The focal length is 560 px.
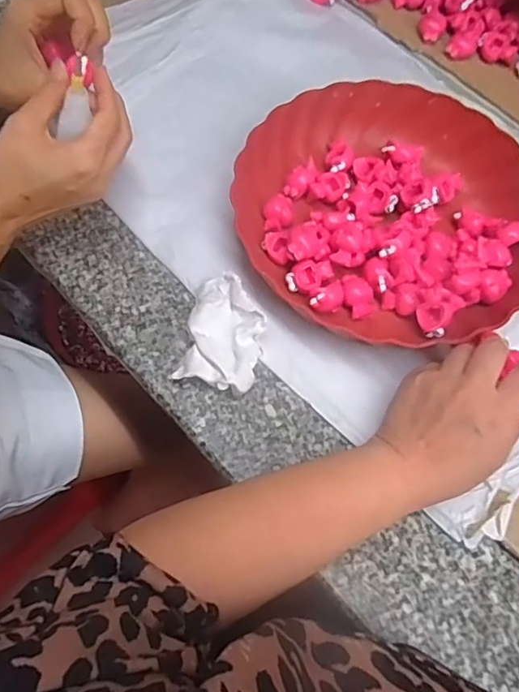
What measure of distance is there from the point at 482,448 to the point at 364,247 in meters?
0.17

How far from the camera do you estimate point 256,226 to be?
1.529 feet

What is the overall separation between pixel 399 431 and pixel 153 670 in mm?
218

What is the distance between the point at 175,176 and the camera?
0.49 m

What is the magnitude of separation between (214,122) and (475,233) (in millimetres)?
252

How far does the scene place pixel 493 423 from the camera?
354 mm

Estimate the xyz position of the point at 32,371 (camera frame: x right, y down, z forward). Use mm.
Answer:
(-243, 27, 587)

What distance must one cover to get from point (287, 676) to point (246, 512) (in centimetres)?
14.6

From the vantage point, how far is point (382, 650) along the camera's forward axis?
0.29 m

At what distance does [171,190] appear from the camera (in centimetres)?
48.4

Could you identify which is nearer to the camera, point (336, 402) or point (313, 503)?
point (313, 503)

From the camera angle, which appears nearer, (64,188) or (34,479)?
(64,188)

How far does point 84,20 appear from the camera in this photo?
375 mm

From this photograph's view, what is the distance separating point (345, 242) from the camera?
0.44 m

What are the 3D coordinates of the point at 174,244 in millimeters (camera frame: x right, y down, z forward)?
(-72, -85, 465)

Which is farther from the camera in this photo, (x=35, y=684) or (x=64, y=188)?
(x=64, y=188)

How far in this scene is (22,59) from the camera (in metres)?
0.39

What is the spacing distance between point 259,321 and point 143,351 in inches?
3.69

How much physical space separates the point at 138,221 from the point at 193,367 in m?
0.15

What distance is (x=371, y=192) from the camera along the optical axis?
486 mm

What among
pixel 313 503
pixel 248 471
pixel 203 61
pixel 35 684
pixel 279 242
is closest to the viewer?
pixel 35 684

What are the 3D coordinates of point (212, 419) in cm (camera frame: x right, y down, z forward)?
(-3.6, 5.5, 41.9)

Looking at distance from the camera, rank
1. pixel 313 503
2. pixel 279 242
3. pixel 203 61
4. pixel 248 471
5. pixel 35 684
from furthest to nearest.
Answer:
pixel 203 61
pixel 279 242
pixel 248 471
pixel 313 503
pixel 35 684
